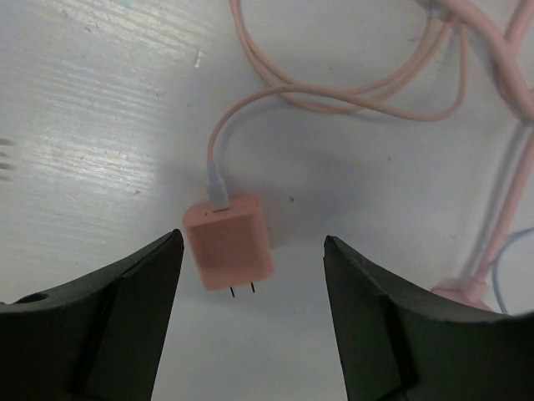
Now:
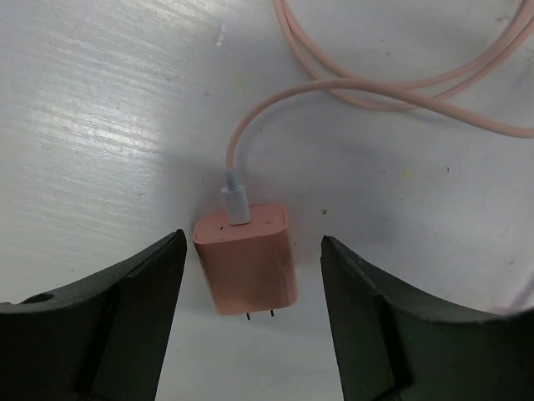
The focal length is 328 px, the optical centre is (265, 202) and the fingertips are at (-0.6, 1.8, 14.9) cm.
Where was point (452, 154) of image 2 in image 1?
[392, 145]
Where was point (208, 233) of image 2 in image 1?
[194, 218]
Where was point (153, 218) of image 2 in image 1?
[148, 212]
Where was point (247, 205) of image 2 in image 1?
[226, 194]
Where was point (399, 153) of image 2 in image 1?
[348, 147]
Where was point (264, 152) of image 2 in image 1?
[238, 151]
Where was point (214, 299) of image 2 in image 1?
[201, 274]
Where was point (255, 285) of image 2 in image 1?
[236, 258]
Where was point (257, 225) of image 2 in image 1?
[235, 209]
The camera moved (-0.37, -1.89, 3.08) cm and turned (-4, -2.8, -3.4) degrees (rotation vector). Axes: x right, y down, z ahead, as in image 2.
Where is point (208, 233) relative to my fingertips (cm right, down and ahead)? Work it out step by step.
Same point in image 1: (194, 218)
Lens distortion: small
Corrected for the turn = (194, 218) rotated by (4, 2.8, 3.4) degrees = (211, 191)
Shift in y = 191 - 233 = -42 px
Pixels from centre = 191 - 202 = -11 px
Depth = (focal length · move down - pixels from centre · move ahead) / shift = (328 · (-1.89) - (-11) · 3.08) / (-42) = (-619.92 - (-33.88)) / (-42) = -586.04 / (-42) = 14.0 cm
Right of the camera = (x - centre x) · depth / focal length = (208 - 265) · 14.0 / 328 = -2.4 cm
Down from the camera = (y - centre y) · depth / focal length = (233 - 202) · 14.0 / 328 = 1.3 cm
From the fingertips = (right, down, depth) - fingertips = (-2.4, 1.3, 14.0) - (-0.6, 1.8, 14.9) = (-1.8, -0.5, -0.9) cm
Between the fingers? maybe
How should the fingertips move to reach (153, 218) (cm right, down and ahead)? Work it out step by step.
Same point in image 1: (148, 212)
Lens distortion: small
Corrected for the turn = (148, 212) rotated by (4, 2.8, 3.4) degrees = (166, 183)
Shift in y = 183 - 218 = -35 px
Pixels from centre = 183 - 202 = -19 px
Depth = (focal length · move down - pixels from centre · move ahead) / shift = (328 · (-1.89) - (-19) · 3.08) / (-35) = (-619.92 - (-58.52)) / (-35) = -561.4 / (-35) = 16.0 cm
Right of the camera = (x - centre x) · depth / focal length = (153 - 265) · 16.0 / 328 = -5.5 cm
Down from the camera = (y - centre y) · depth / focal length = (218 - 202) · 16.0 / 328 = 0.8 cm
From the fingertips = (right, down, depth) - fingertips = (-5.5, 0.8, 16.0) - (-0.6, 1.8, 14.9) = (-4.9, -1.0, 1.1) cm
Between the fingers? maybe
